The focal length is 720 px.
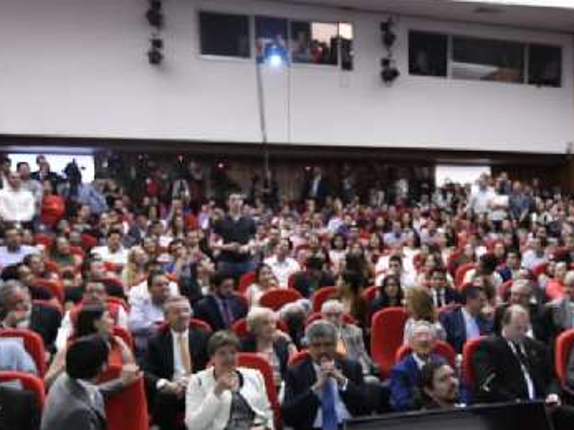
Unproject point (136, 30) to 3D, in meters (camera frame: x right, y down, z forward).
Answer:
(-1.88, -2.35, 9.76)

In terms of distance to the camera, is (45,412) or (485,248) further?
(485,248)

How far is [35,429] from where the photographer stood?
2749 millimetres

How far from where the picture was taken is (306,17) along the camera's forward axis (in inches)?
399

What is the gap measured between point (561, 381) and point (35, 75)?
7.85m

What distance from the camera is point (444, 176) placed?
1128 cm

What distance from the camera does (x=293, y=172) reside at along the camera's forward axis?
10864mm

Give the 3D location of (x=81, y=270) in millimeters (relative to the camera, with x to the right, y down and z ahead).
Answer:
(-1638, 462, 6106)

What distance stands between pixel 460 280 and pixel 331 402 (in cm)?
288

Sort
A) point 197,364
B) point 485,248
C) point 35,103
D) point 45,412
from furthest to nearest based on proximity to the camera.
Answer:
point 35,103 → point 485,248 → point 197,364 → point 45,412

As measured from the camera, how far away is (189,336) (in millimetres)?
3886

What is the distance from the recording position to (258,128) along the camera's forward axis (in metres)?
10.2

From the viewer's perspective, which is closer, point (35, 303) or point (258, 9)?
point (35, 303)

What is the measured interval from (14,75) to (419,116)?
5.41m

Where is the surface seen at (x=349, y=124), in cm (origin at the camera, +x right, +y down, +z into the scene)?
(93, -129, 1041)

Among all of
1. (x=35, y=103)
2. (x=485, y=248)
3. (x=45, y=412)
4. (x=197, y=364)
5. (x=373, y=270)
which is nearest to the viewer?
(x=45, y=412)

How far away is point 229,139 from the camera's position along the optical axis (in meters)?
10.0

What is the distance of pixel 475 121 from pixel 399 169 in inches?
54.3

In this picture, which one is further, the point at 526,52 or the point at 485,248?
the point at 526,52

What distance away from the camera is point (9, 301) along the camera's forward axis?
4.22 metres

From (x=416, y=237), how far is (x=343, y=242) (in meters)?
0.99

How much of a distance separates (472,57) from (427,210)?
2.87 metres

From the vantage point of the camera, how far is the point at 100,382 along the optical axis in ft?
9.73
